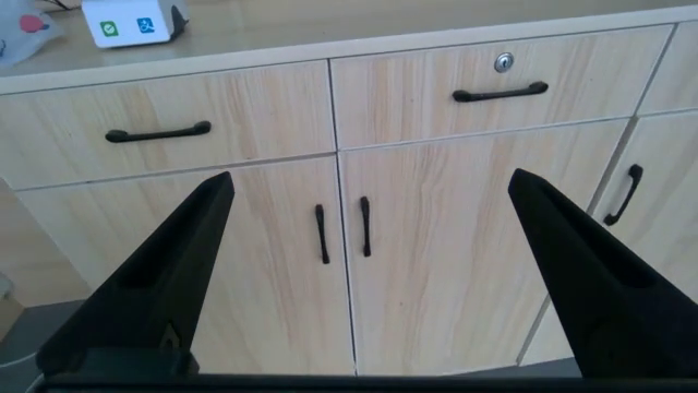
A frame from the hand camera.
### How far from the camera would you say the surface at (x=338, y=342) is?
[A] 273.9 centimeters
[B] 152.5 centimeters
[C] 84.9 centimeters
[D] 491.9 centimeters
[C] 84.9 centimeters

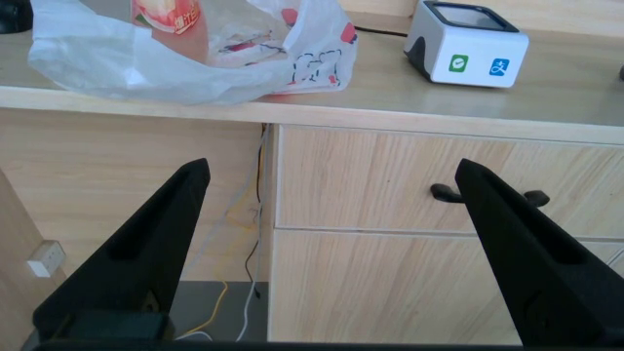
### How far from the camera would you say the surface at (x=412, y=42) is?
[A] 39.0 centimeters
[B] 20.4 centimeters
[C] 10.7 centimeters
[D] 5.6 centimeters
[A] 39.0 centimeters

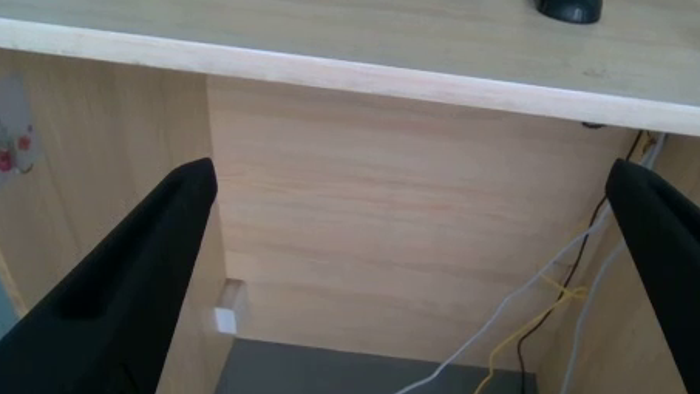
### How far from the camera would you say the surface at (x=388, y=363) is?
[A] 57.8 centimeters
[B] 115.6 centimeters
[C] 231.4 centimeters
[B] 115.6 centimeters

